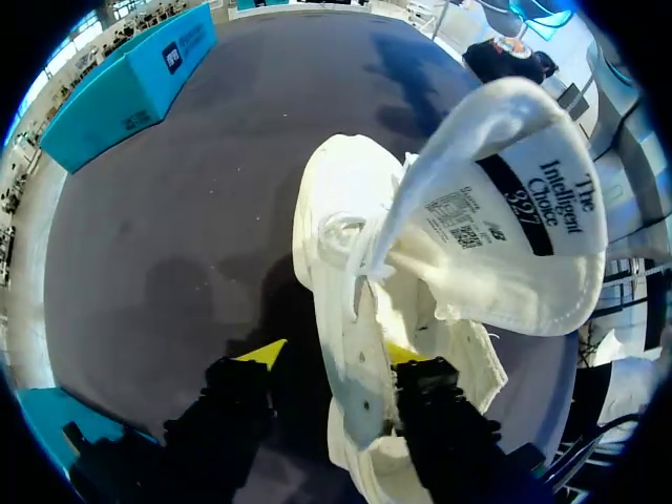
Looking at the surface at <227, 341> and the surface at <381, 145>, what sits nearer the lens is the surface at <227, 341>.
Looking through the camera, the surface at <257, 301> is about 16.6 centimetres away.
The estimated depth of the surface at <187, 392> from the camera is 13.8 centimetres.
From where the picture was taken, the surface at <246, 319> is about 16.2 centimetres away.
Of the pair the surface at <295, 295> and the surface at <235, 159>, the one farther out is the surface at <235, 159>.
The straight-line distance between the surface at <381, 145> and the surface at <227, 341> is 24.4 centimetres.
